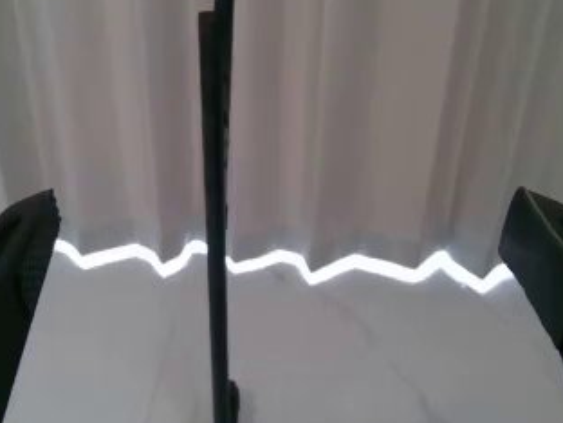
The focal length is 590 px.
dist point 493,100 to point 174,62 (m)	0.607
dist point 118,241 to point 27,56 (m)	0.425
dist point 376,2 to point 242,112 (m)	0.314
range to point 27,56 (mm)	1108
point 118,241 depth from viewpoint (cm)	128.2
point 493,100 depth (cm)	114.3
